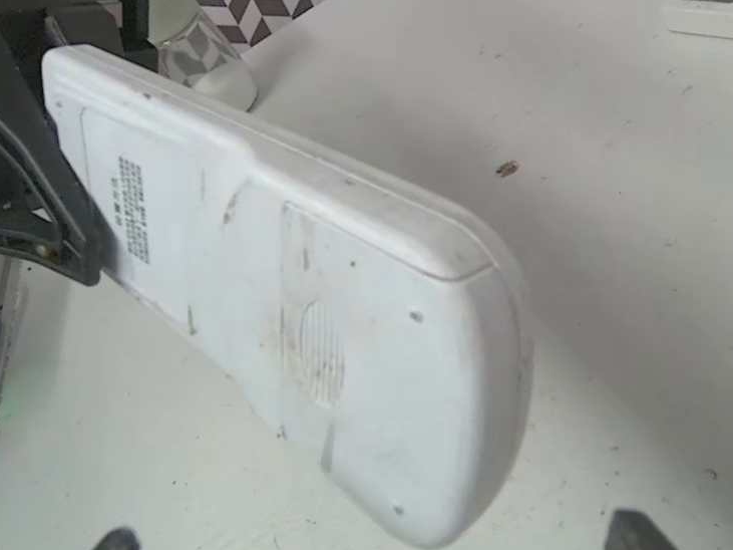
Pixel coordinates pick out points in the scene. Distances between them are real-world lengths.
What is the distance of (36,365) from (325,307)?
1.237ft

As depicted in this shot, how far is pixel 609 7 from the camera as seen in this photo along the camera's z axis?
0.409 metres

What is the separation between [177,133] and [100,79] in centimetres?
3.4

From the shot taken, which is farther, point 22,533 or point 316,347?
point 22,533

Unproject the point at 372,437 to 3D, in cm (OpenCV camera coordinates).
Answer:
(0.1, 2.3, 11.1)

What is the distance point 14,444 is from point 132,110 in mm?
313

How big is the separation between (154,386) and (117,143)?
0.242 metres

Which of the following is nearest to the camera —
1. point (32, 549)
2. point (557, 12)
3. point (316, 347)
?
point (316, 347)

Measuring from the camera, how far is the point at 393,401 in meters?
0.105

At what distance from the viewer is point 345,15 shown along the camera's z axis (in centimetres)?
55.1

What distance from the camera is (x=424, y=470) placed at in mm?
105

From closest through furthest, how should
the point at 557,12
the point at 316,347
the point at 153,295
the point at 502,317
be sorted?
the point at 502,317, the point at 316,347, the point at 153,295, the point at 557,12

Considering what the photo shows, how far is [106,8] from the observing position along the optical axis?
214 mm

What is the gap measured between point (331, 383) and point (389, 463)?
1.5cm

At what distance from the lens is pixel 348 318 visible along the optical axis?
0.106 m

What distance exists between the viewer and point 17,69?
17.6cm

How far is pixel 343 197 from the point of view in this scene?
0.103 meters

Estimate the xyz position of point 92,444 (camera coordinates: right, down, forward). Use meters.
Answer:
(-0.143, 0.081, 0.359)

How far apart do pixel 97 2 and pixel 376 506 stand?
0.168 meters

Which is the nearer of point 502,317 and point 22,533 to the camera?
point 502,317

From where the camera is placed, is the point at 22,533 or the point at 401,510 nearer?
the point at 401,510

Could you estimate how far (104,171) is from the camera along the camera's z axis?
155mm

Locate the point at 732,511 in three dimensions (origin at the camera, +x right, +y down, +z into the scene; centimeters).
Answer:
(11.0, 6.5, 21.9)
